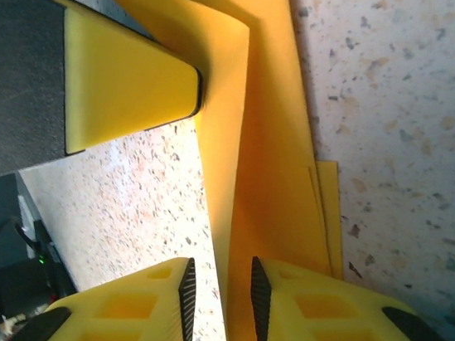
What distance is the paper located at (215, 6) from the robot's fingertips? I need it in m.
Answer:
0.08m
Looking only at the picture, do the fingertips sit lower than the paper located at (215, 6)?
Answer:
yes
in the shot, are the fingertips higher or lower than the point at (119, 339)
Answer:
higher
